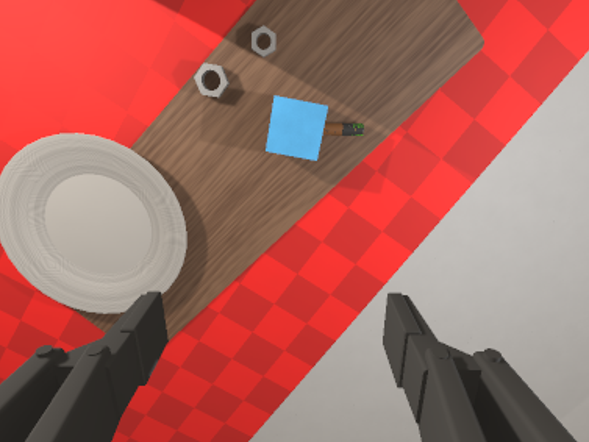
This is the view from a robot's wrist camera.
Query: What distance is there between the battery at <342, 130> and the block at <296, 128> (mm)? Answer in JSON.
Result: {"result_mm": 70}
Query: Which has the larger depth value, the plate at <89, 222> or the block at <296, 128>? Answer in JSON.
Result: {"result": "plate"}
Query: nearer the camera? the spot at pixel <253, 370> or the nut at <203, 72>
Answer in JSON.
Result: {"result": "nut at <203, 72>"}
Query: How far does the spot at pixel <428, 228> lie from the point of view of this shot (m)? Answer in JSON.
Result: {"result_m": 0.524}
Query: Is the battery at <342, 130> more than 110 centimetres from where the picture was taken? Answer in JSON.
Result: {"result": false}
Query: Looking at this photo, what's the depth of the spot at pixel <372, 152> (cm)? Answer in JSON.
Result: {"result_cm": 49.4}
